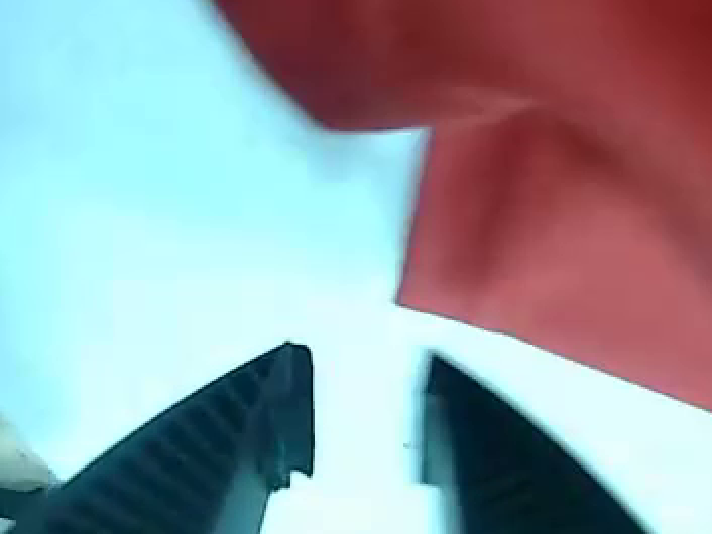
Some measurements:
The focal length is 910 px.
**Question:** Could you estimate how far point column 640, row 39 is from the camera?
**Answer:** Roughly 11.1 cm.

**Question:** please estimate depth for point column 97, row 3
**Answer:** Roughly 12.8 cm.

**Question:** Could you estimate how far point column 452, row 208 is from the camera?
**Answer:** Roughly 13.2 cm.

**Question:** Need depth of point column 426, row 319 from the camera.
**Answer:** Roughly 14.5 cm.

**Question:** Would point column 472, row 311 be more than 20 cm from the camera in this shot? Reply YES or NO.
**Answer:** NO.

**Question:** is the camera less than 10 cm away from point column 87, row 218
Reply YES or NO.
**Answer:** NO.

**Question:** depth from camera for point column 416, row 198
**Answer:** Roughly 13.3 cm.

